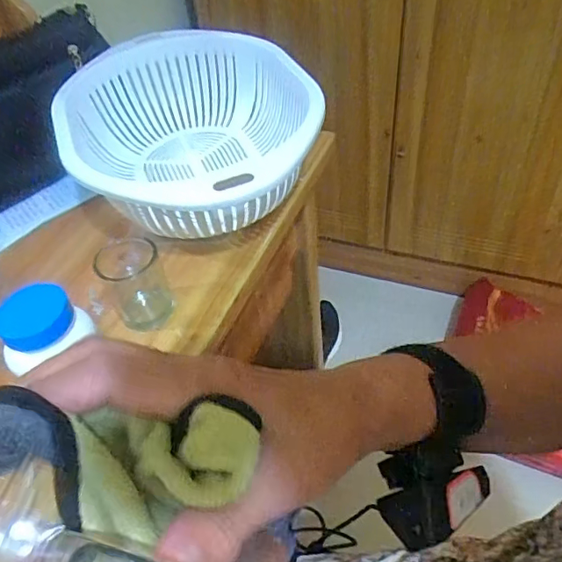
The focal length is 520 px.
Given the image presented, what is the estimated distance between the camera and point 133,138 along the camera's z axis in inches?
24.45

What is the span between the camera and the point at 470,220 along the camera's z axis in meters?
1.167

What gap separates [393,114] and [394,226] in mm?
359

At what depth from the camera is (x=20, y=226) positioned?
567mm

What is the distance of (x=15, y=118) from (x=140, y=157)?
0.140 metres

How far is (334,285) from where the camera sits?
136.5 cm

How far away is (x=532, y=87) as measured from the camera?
2.900 feet

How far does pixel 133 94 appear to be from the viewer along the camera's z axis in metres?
0.620

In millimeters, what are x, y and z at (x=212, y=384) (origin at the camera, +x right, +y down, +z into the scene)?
(-27, 41, 208)

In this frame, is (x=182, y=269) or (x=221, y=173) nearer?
(x=182, y=269)

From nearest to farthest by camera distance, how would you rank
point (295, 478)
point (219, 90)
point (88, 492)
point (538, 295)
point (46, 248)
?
1. point (88, 492)
2. point (295, 478)
3. point (46, 248)
4. point (219, 90)
5. point (538, 295)

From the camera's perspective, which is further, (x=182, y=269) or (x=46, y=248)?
(x=46, y=248)

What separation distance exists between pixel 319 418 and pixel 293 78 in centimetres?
40.2

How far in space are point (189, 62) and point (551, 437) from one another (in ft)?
1.786

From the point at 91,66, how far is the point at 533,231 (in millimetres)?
979

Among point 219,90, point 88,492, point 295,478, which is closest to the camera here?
point 88,492

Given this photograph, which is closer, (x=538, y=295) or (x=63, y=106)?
(x=63, y=106)

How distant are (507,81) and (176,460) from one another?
0.878 m

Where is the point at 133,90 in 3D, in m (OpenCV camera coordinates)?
(-0.175, -0.225, 0.620)

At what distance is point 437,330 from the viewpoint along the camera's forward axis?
1.360 meters

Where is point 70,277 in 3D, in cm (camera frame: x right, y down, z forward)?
(-21.4, -0.3, 53.5)

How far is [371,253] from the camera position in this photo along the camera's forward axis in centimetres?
134.0

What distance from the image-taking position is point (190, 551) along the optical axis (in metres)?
0.179
